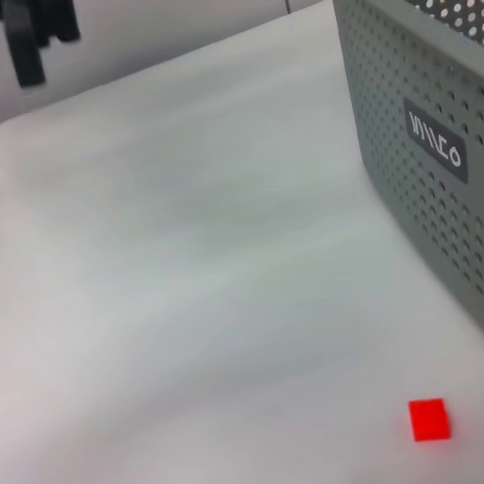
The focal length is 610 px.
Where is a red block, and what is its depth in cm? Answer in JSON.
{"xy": [429, 415], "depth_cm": 27.5}
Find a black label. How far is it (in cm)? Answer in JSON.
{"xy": [427, 131], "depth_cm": 27.1}
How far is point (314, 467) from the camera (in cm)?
28.0
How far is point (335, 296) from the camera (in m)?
0.35
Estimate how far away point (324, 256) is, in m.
0.38
